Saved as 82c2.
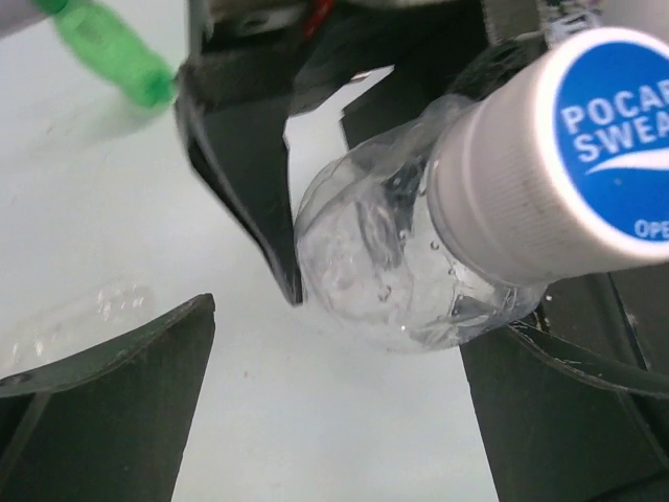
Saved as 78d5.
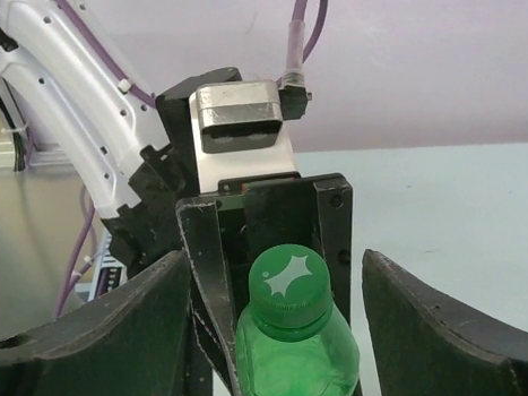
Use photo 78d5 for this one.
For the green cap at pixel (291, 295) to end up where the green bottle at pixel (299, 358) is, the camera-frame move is 0.4 cm to the right, 2.9 cm down and 2.2 cm forward.
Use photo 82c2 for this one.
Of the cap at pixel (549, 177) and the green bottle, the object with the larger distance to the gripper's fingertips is the green bottle.
